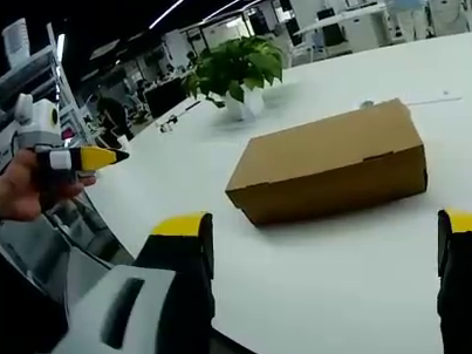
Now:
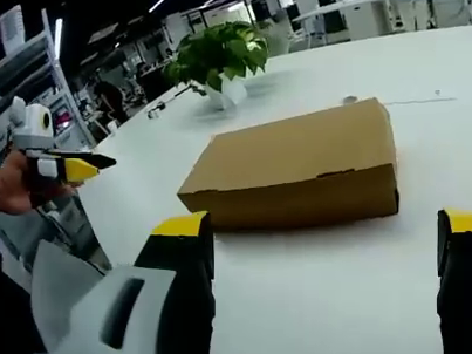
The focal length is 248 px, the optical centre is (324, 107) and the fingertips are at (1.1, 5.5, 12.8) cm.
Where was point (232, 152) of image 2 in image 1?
[274, 151]
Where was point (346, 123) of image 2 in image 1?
[374, 119]
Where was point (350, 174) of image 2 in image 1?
[388, 157]
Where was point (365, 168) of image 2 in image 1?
[402, 150]
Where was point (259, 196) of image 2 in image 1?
[307, 184]
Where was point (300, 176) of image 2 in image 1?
[348, 161]
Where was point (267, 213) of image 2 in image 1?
[312, 200]
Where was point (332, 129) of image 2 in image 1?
[363, 125]
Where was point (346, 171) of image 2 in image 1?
[385, 154]
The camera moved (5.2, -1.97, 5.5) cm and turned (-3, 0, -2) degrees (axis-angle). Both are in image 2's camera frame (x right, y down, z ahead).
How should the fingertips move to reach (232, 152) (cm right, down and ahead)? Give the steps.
Same point in image 1: (274, 151)
Lens distortion: too large to triangulate
Depth ≈ 35.2 cm
Right of the camera ≈ -13.9 cm
Down from the camera ≈ 6.9 cm
From the fingertips = (right, down, depth) − fingertips = (-13.9, 6.9, 35.2) − (1.1, 5.5, 12.8) = (-15.0, 1.4, 22.4) cm
Between the fingers? no
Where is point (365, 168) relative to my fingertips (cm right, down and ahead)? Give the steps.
Same point in image 1: (402, 150)
Lens distortion: too large to triangulate
Depth ≈ 24.3 cm
Right of the camera ≈ 4.2 cm
Down from the camera ≈ 6.2 cm
From the fingertips = (right, down, depth) − fingertips = (4.2, 6.2, 24.3) − (1.1, 5.5, 12.8) = (3.1, 0.7, 11.5) cm
Between the fingers? no
